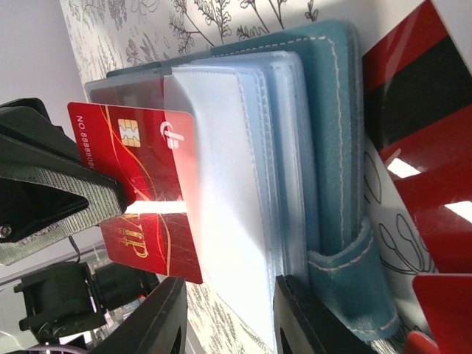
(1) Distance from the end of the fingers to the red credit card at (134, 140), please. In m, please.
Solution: 0.068
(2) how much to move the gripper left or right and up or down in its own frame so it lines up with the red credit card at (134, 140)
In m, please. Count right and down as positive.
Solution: [-0.039, -0.033]
